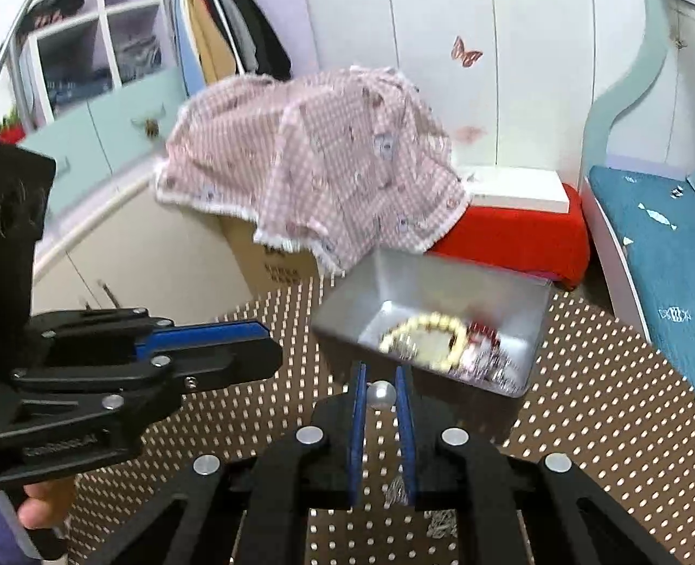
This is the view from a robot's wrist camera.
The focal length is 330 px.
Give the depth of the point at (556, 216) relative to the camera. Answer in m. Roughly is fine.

It's 0.98m away.

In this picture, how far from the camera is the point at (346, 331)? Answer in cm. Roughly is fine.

Its depth is about 26cm.

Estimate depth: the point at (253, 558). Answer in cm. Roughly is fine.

That's 4cm.

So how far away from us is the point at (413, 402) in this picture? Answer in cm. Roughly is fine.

About 9cm.

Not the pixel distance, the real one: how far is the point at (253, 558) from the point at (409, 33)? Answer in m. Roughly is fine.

Just about 1.46m.

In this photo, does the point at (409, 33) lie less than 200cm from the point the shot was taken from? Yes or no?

yes

